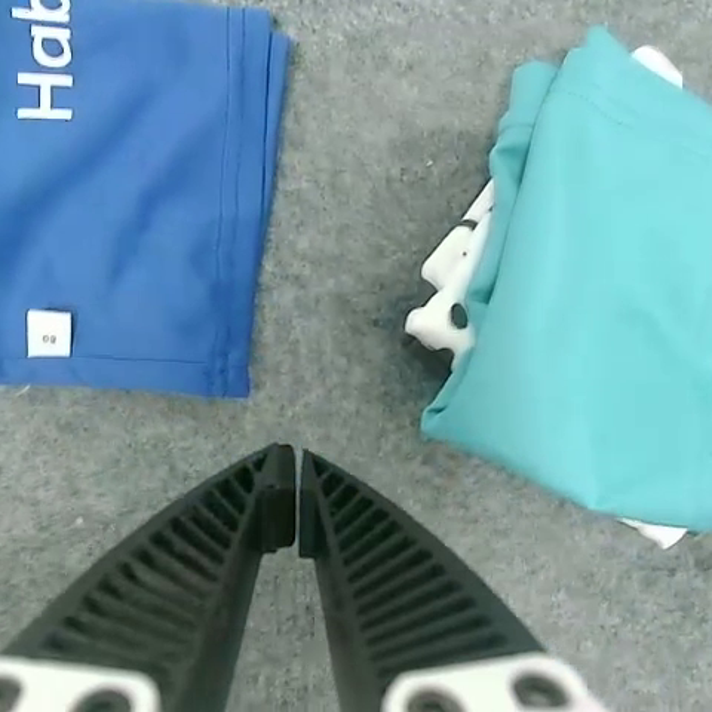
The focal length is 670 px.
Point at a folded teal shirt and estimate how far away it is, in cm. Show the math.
Pixel: (640, 312)
Opposite edges: (600, 510), (705, 104)
Size in the image = √((705 − 600)² + (510 − 104)²) = 419 px
True size ≈ 15.9 cm
Distance from the camera = focal length × true size / size in the image = 670 × 15.9 / 419 = 25.4 cm
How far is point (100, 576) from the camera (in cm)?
9.3
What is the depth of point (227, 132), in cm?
26.0
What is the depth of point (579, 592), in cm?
29.6
